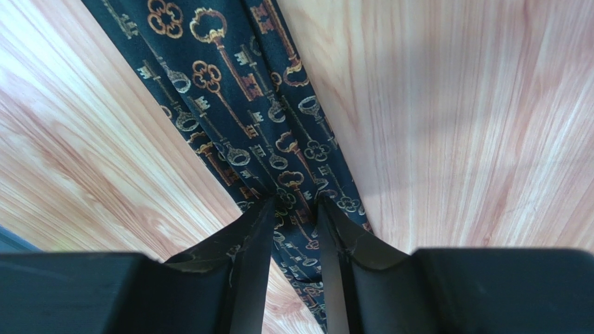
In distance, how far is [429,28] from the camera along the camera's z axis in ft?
0.325

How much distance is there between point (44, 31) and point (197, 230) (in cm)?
11.0

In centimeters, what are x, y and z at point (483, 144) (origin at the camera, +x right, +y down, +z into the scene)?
(8.5, -1.0, 13.6)

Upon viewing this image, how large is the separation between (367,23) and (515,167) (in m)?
0.110

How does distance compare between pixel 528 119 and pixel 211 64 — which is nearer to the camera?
pixel 211 64

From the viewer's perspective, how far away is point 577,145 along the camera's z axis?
14.0 cm

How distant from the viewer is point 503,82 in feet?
0.376

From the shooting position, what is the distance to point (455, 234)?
0.610 ft

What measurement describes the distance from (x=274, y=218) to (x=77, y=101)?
0.095 metres

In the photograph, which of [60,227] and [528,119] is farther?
[60,227]

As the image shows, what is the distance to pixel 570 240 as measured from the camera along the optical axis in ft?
0.652

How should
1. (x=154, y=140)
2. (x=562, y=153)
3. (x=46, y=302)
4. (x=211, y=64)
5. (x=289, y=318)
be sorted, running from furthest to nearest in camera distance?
(x=289, y=318) > (x=562, y=153) > (x=154, y=140) > (x=211, y=64) > (x=46, y=302)

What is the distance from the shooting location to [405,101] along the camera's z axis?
118mm

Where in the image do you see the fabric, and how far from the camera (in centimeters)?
(230, 90), 10.7 centimeters

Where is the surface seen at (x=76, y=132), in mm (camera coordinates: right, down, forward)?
(-88, -14, 118)

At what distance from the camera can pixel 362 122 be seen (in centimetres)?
12.4

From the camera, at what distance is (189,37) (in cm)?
9.4

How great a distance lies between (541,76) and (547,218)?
0.109 metres
